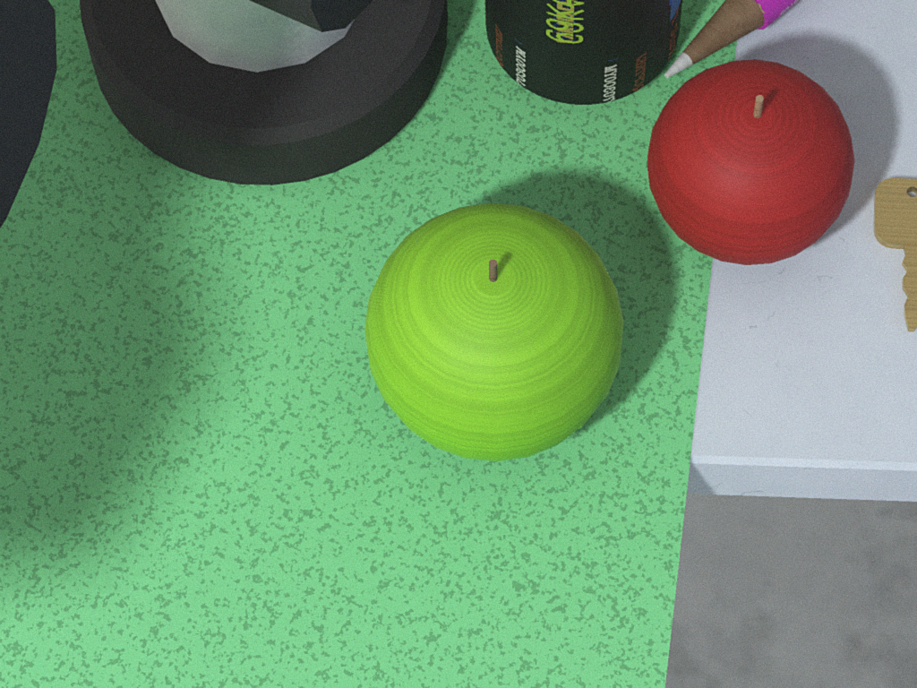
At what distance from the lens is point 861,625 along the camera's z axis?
69.53 inches

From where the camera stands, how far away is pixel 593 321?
875 millimetres

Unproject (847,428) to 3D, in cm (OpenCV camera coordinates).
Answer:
(12.5, 2.7, 92.6)

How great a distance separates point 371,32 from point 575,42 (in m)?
0.069

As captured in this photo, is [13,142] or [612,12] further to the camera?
[612,12]

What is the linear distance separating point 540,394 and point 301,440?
96 mm

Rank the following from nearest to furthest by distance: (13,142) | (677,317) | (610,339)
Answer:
(13,142), (610,339), (677,317)

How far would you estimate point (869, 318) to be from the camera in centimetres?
94.2

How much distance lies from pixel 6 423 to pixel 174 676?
10.4cm

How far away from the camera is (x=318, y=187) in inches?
38.05

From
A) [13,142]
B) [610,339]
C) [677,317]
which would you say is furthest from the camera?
[677,317]

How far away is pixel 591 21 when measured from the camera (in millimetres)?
923

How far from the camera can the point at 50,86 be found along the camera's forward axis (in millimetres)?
714

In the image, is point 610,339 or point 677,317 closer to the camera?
point 610,339

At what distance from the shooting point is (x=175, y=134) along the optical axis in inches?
37.20

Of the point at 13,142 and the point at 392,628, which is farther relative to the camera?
the point at 392,628

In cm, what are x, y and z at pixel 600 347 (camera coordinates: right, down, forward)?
(4.3, 0.1, 87.8)

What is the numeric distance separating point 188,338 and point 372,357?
82mm

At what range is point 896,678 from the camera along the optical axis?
175.1 cm

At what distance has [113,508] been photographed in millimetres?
918

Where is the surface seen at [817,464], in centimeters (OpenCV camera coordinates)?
(11.5, 3.8, 92.2)

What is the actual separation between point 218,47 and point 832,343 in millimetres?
221

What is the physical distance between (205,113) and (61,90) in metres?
0.071
